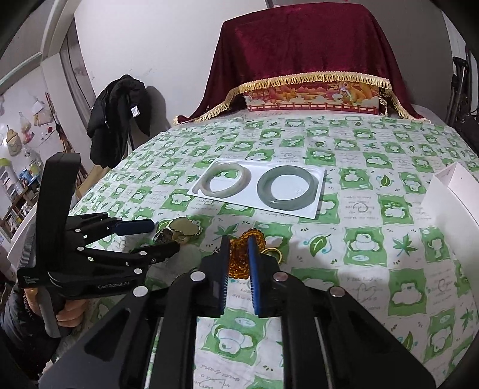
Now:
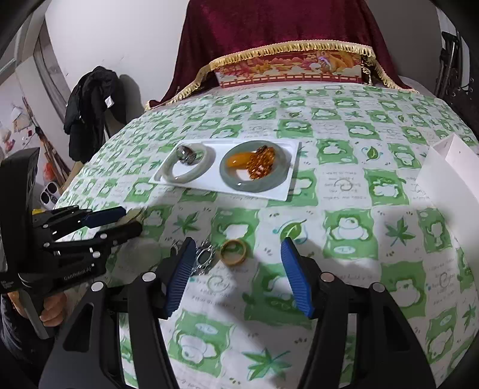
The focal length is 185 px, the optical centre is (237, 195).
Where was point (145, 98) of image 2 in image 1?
[171, 112]
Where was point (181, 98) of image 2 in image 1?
[210, 117]
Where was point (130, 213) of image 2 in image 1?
[168, 221]
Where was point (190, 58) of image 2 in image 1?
[221, 80]
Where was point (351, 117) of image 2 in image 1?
[368, 148]
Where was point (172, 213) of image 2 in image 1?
[212, 224]
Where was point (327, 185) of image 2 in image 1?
[348, 207]
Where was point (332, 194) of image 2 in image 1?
[351, 215]
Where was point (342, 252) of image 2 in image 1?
[359, 260]
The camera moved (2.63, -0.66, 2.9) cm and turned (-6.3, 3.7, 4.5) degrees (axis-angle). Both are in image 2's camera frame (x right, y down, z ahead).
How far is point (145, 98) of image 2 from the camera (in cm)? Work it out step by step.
Same point in image 1: (171, 112)
Lens distortion: too large to triangulate
Depth ≈ 85.1 cm
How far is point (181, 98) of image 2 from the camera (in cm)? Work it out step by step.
Same point in image 1: (210, 117)
Lens distortion: too large to triangulate
Depth ≈ 50.4 cm
